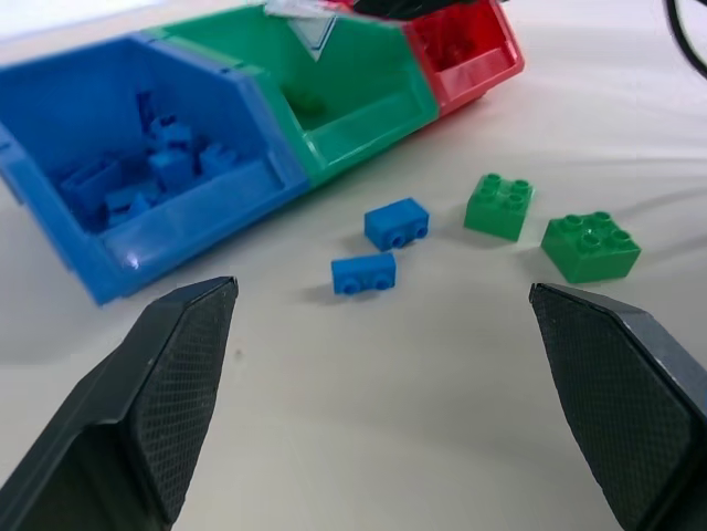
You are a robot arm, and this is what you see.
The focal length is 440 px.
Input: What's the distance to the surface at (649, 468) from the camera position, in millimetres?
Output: Around 63 mm
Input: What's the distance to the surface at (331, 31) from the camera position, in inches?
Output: Around 12.9 in
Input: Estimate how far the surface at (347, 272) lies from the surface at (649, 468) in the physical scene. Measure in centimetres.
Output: Around 15.9 cm
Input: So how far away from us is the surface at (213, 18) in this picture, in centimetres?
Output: Around 31.5 cm
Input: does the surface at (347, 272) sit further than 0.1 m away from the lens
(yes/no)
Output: Yes
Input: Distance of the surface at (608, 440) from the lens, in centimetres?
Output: Around 7.2 cm
